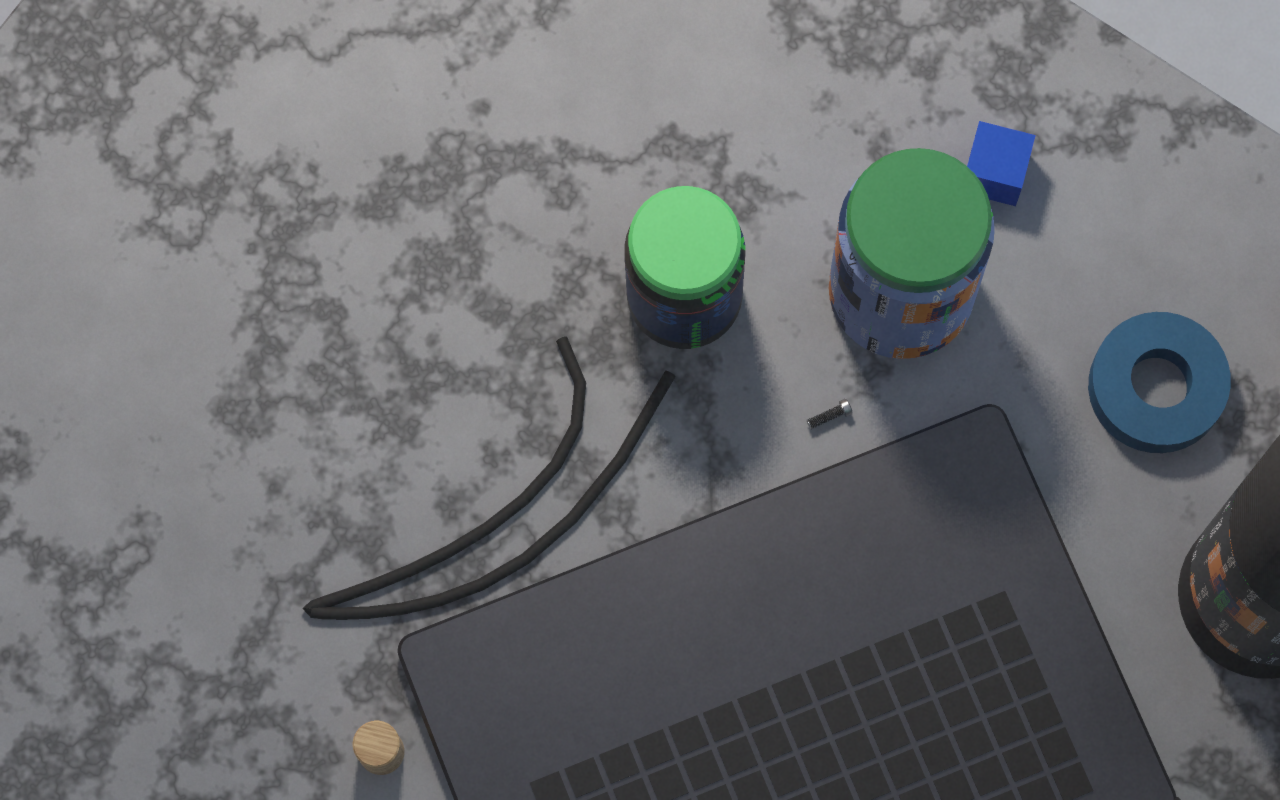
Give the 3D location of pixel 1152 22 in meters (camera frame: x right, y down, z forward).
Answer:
(0.391, -0.288, 2.356)

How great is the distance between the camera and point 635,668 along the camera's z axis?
1.580 metres

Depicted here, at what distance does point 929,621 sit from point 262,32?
0.484 m

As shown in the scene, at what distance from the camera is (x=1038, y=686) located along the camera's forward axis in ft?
5.164

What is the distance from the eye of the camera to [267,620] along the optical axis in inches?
63.02

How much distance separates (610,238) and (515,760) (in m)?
0.286

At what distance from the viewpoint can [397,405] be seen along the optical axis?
162.9 cm

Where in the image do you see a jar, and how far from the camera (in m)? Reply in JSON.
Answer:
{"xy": [910, 253], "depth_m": 1.509}

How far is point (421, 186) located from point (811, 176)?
0.210 meters

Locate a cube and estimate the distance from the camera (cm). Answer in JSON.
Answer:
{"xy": [1000, 161], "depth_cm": 162.6}

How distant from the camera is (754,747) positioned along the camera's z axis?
5.147 feet

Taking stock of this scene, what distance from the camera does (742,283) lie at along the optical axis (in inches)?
62.67

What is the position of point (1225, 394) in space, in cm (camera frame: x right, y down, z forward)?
(30.5, -0.3, 160.5)

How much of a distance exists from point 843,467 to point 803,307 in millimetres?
93

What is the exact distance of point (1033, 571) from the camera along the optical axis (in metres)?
1.590

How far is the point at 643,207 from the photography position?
5.075ft
